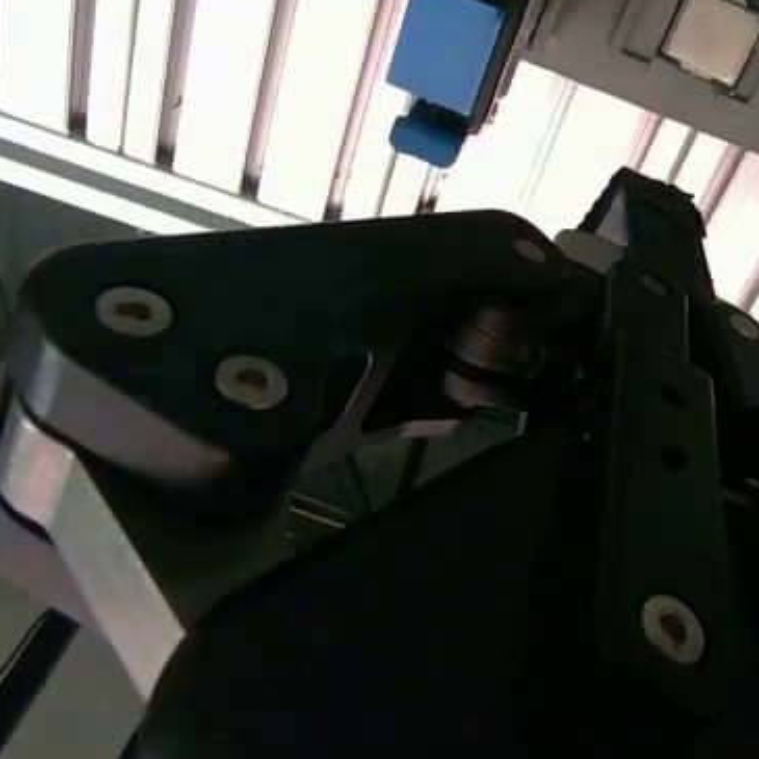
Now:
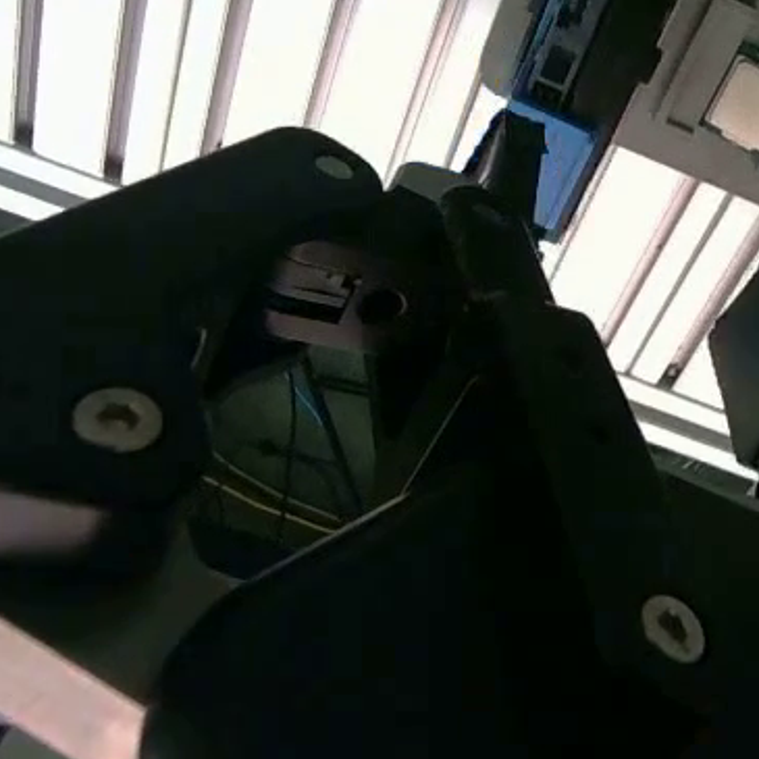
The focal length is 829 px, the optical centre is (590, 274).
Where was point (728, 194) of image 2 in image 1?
[692, 129]
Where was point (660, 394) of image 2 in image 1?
hidden
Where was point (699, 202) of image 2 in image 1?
[664, 139]
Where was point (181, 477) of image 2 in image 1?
on the gripper
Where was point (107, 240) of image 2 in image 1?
on the gripper
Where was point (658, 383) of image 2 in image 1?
hidden
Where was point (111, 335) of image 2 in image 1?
on the gripper
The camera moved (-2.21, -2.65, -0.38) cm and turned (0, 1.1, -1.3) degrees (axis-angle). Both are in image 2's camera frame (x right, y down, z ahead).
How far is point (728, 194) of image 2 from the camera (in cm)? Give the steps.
Same point in image 1: (692, 129)
Lens distortion: small
Without the rotation = (692, 129) rotated by (0, -1.1, 1.3) degrees = (679, 131)
Shift in y = 131 - 194 = -63 px
Pixels from centre = 131 - 274 = -143 px
Depth = (focal length * move down - pixels from centre * move ahead) / shift = (829 * (-2.65) - (-143) * (-0.38)) / (-63) = (-2196.85 - 54.34) / (-63) = -2251.19 / (-63) = 35.7 cm
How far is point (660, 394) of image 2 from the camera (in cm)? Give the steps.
Same point in image 1: hidden, so can't triangulate
Depth by eye ~ 42.6 cm
